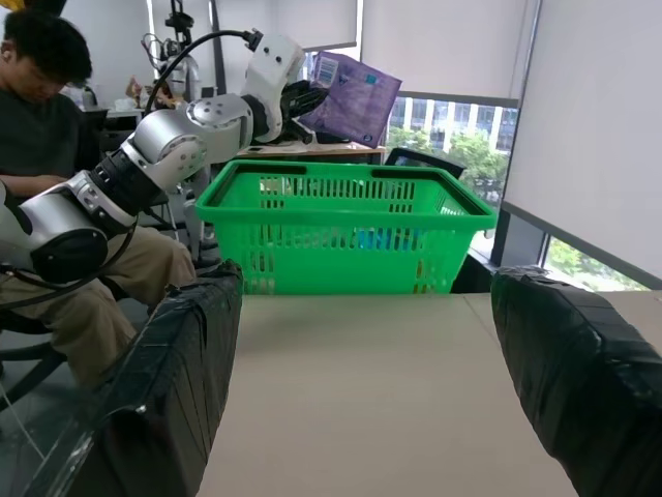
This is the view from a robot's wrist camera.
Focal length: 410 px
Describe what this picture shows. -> A robot arm holds a purple package above a green plastic basket at the end of a table, with a person seated on the left and windows with blinds behind.
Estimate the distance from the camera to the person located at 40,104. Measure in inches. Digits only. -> 41.8
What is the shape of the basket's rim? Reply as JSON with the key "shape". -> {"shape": "rectangular"}
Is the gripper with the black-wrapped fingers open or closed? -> The gripper is open.
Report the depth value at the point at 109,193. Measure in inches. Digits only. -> 14.2
